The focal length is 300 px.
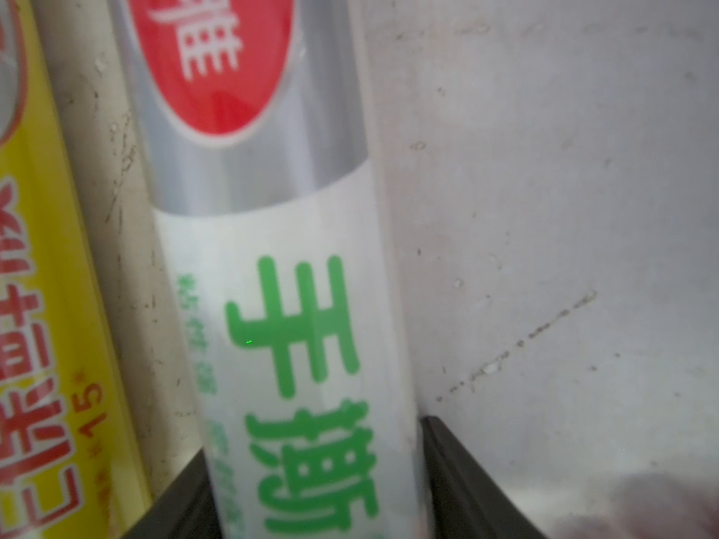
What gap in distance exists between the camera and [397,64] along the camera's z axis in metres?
0.08

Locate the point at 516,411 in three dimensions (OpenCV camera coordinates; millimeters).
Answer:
(47, 40, 99)

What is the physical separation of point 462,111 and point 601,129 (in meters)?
0.04

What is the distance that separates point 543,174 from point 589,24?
0.04 metres

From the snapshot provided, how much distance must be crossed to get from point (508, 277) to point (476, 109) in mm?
45

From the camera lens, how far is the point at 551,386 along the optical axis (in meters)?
0.10

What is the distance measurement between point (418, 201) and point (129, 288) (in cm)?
9.7

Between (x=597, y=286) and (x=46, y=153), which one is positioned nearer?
(x=46, y=153)

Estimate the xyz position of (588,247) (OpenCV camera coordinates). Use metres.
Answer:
(0.063, -0.006, 0.092)

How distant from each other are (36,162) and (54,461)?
0.232ft

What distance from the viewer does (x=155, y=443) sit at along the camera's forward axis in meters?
0.10

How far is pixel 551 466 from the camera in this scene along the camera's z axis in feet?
0.33

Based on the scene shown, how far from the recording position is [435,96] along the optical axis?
8.6cm

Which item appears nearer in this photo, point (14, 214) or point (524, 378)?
point (14, 214)

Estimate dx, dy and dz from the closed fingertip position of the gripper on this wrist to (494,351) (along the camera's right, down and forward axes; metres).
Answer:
(0.050, -0.026, 0.000)

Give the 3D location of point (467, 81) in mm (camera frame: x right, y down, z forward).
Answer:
(29, -48, 85)

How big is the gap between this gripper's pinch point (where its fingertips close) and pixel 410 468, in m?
0.03

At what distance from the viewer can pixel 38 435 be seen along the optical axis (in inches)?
2.61

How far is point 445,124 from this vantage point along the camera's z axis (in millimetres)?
87

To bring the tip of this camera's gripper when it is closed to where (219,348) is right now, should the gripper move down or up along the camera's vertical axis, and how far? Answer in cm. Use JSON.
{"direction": "up", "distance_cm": 3.5}

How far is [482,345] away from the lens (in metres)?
0.10

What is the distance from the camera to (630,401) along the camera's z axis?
0.321ft

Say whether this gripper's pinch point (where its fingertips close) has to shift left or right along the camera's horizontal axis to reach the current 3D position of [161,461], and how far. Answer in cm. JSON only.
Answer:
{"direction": "left", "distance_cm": 6.2}

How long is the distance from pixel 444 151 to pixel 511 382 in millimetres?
67

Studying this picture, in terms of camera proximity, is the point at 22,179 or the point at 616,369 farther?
the point at 616,369
